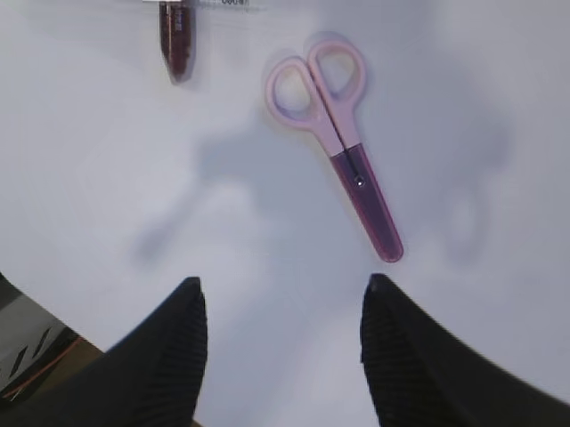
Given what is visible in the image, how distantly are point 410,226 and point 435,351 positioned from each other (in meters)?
0.168

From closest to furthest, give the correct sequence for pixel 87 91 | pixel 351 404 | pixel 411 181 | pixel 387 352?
pixel 387 352, pixel 87 91, pixel 411 181, pixel 351 404

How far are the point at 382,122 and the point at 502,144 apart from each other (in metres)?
0.067

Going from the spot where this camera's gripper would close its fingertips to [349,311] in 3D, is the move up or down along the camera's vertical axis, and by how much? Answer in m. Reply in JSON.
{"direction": "down", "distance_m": 0.040}

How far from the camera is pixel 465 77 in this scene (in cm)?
23.0

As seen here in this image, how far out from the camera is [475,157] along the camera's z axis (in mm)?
238

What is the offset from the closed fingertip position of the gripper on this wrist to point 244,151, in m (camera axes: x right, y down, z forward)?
(-0.021, -0.049, 0.107)

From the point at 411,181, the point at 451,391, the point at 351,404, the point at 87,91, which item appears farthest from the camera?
the point at 351,404

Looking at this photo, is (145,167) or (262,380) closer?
(145,167)

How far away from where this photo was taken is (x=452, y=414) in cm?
6.3

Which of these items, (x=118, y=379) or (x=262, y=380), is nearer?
(x=118, y=379)

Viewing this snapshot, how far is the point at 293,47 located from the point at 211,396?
0.651ft

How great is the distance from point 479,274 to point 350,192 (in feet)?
0.299

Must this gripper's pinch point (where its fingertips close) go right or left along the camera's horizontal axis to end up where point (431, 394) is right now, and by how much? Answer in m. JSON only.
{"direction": "right", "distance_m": 0.025}

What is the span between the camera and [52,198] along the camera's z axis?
22.6 centimetres

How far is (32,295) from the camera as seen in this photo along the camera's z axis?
0.234 meters

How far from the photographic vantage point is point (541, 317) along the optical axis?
0.850ft

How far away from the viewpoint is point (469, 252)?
248 mm

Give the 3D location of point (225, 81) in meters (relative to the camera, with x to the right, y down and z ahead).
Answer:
(-0.031, -0.058, 0.221)

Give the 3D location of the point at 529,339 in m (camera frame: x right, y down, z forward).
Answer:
(0.144, 0.085, 0.261)

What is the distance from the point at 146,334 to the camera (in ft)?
0.284

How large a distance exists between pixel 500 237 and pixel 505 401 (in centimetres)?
20.4

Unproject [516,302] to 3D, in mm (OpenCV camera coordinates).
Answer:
(133, 61, 256)

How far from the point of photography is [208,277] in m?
0.240

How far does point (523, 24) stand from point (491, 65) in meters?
0.026

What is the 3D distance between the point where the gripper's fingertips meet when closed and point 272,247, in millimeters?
118

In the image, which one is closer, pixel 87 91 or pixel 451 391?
pixel 451 391
